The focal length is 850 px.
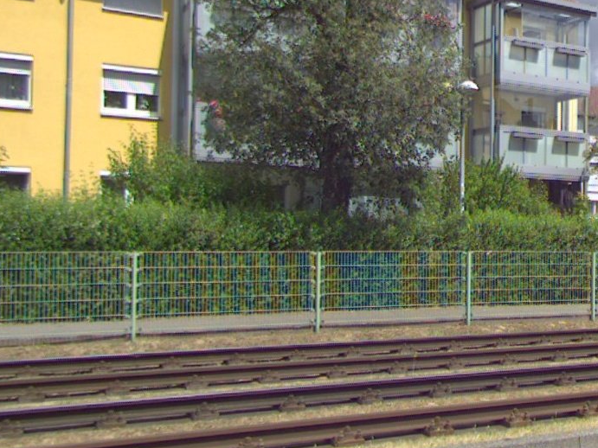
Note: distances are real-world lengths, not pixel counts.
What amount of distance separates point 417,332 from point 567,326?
2512 millimetres

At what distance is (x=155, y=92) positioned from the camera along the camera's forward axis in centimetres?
2384

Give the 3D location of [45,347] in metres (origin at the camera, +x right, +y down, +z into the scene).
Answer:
(-2.97, 1.44, 11.34)

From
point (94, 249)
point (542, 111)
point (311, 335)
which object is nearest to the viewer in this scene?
point (311, 335)

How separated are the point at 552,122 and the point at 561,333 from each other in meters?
16.1

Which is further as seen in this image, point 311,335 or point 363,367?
point 311,335

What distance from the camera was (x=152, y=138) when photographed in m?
21.4

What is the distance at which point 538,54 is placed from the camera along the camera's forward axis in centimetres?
2463

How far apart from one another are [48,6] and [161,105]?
3.40 meters

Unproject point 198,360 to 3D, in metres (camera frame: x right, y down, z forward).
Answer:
(-1.00, 1.37, 9.42)

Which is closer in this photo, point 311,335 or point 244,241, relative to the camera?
point 311,335

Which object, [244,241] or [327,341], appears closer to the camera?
[327,341]

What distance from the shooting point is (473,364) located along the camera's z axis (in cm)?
972

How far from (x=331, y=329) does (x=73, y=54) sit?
13.4 metres

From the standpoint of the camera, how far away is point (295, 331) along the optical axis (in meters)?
12.4

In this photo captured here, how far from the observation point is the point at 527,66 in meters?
24.5

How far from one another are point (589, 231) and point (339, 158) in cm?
561

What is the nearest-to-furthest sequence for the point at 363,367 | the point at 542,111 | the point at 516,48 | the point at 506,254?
1. the point at 363,367
2. the point at 506,254
3. the point at 516,48
4. the point at 542,111

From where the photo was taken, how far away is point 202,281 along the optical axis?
14762mm

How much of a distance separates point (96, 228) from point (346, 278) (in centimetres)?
416

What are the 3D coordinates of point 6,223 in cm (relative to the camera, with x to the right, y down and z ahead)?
(-415, -1, 1387)

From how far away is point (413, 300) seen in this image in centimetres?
1573

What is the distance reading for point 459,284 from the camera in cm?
1353
